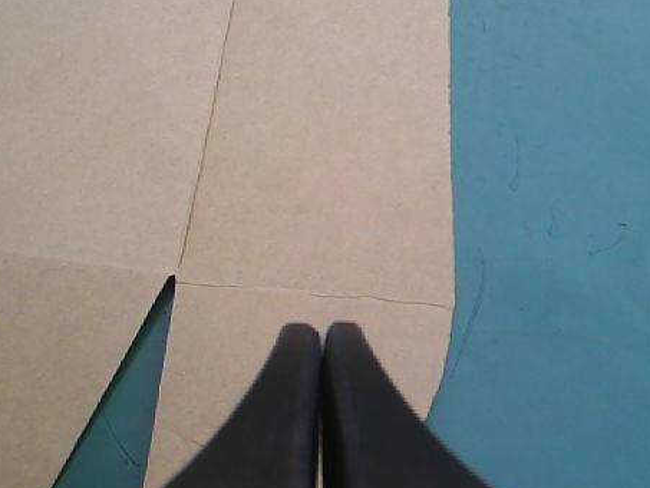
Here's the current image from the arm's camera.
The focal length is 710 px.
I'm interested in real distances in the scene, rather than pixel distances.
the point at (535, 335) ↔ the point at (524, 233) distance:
1.6 in.
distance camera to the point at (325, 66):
11.9 in.
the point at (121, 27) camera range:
12.0 in.
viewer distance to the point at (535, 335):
10.1 in.
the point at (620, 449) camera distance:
9.5 in.
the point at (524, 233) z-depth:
10.8 in.
